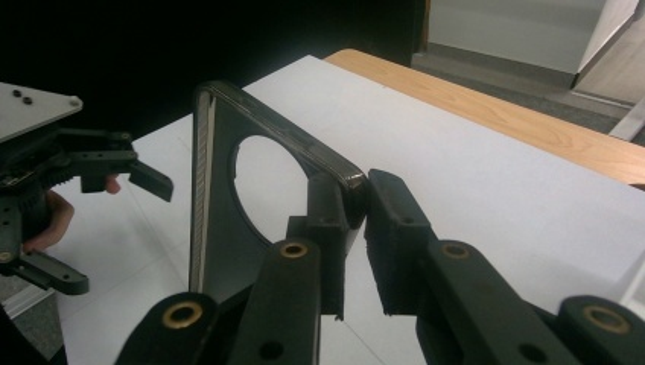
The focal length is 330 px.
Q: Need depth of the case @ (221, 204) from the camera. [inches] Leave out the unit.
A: 6.2
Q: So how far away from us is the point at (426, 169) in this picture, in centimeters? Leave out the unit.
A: 38.6
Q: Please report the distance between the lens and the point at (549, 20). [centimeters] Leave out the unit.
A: 139.2
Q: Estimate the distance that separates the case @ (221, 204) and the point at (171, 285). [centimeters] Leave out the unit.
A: 21.9
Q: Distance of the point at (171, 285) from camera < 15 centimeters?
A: No.
